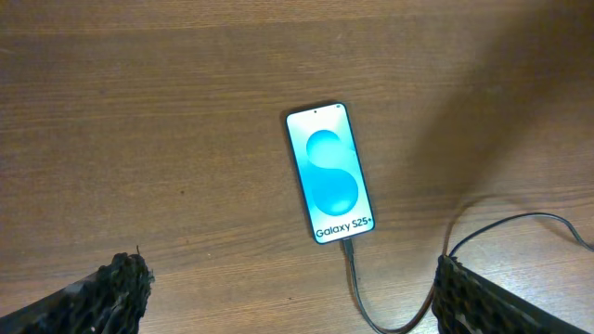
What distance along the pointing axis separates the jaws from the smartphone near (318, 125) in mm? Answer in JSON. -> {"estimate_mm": 273}
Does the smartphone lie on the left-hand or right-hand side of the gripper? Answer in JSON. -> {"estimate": "right"}
